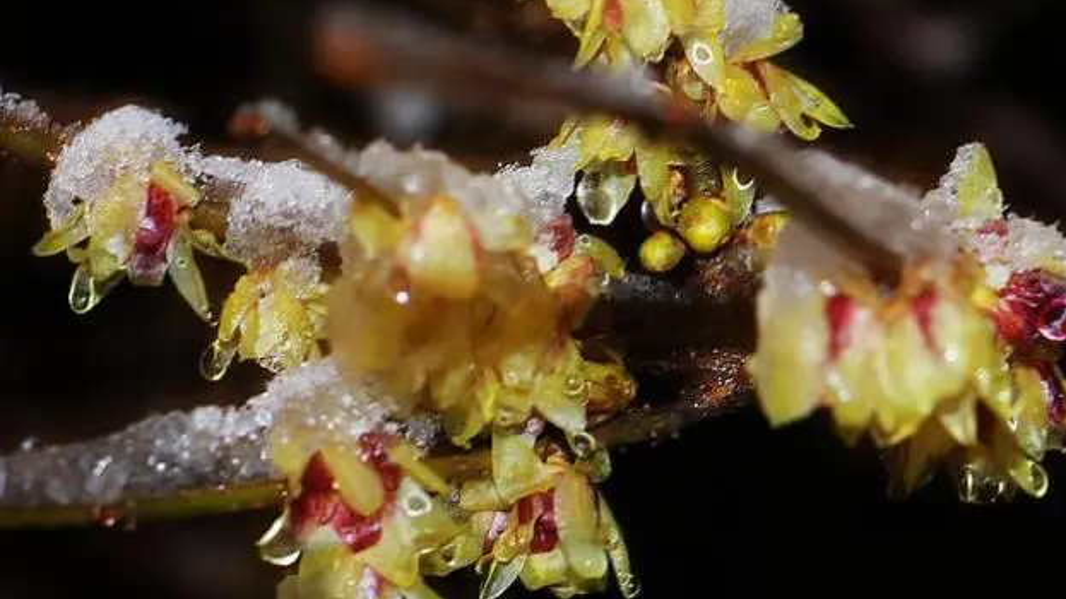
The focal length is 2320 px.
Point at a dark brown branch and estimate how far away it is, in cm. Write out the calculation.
Pixel: (574, 93)
Opposite edges: (322, 21), (938, 237)
Size in pixels = √((938 − 322)² + (237 − 21)²) = 653 px
Actual size ≈ 2.7 cm
Distance from the camera = focal length × actual size ÷ size in pixels = 2320 × 2.7 ÷ 653 = 9.6 cm
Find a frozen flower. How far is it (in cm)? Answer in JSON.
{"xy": [935, 351], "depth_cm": 11.1}
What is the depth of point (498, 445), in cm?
12.5
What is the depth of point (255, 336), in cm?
12.8
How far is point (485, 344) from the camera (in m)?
0.12
